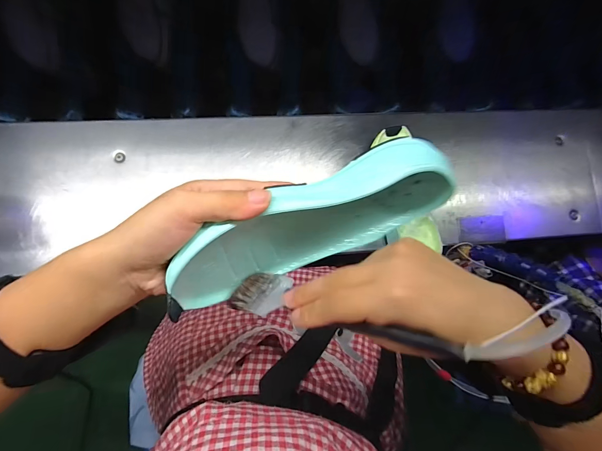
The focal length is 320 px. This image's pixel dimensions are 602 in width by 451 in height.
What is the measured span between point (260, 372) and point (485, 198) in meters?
0.482

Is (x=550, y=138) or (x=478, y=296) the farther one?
(x=550, y=138)

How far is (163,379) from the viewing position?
1.433 ft

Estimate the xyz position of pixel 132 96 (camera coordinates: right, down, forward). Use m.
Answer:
(-0.295, -0.225, 0.548)

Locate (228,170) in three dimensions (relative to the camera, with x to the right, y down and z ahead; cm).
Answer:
(-11.8, -8.9, 51.0)

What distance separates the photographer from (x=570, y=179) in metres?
0.620

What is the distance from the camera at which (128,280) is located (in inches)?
7.72

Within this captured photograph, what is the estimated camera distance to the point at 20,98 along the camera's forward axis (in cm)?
54.4

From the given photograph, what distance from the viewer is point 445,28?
0.646 meters

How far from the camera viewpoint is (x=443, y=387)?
1.694ft

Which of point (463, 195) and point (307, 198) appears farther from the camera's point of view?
point (463, 195)

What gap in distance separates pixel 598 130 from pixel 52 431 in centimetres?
103.8

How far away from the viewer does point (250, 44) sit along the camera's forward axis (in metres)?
0.582

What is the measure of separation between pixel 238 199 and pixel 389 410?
1.179ft

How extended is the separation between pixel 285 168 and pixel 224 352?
0.296 metres

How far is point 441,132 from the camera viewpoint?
581mm

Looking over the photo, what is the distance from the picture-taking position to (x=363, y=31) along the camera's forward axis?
23.92 inches

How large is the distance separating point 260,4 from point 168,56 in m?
0.186

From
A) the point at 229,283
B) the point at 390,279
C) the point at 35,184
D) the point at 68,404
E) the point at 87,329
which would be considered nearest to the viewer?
the point at 390,279

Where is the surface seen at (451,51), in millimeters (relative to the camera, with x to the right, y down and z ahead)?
(294, -341, 641)

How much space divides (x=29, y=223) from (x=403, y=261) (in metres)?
0.538

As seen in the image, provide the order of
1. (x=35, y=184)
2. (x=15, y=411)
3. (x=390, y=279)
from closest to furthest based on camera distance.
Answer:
(x=390, y=279)
(x=15, y=411)
(x=35, y=184)

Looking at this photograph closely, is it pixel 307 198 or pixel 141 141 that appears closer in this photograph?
pixel 307 198
